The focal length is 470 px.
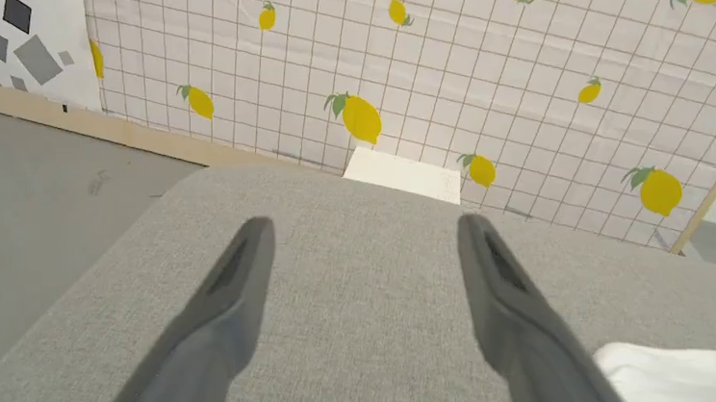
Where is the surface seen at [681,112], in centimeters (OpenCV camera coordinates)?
(52.9, -14.6, 78.0)

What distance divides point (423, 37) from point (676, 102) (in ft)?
1.39

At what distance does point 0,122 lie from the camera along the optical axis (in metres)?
1.03

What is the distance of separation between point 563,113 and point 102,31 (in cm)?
85.7

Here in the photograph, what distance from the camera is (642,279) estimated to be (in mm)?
379

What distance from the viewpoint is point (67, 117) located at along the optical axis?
3.290ft

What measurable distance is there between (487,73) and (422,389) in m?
0.66

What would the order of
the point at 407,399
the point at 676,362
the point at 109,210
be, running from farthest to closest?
the point at 109,210
the point at 676,362
the point at 407,399

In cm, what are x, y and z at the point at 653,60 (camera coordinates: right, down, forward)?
(46.4, -22.2, 74.7)

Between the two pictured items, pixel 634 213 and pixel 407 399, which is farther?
pixel 634 213

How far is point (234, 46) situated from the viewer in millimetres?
855

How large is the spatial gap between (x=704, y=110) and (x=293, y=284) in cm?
78.6

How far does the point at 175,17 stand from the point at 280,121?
10.33 inches

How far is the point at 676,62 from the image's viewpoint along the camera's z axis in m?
0.74

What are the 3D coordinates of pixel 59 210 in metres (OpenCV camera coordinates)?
(-0.541, 0.016, 0.839)

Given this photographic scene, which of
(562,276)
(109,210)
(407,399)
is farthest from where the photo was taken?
(109,210)

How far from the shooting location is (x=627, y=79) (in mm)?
770

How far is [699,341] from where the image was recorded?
32.8 centimetres

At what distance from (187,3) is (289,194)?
1.939 ft

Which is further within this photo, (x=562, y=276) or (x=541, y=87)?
(x=541, y=87)

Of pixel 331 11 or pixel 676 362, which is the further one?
pixel 331 11

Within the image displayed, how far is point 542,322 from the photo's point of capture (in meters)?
0.08

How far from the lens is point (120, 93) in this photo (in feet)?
3.12
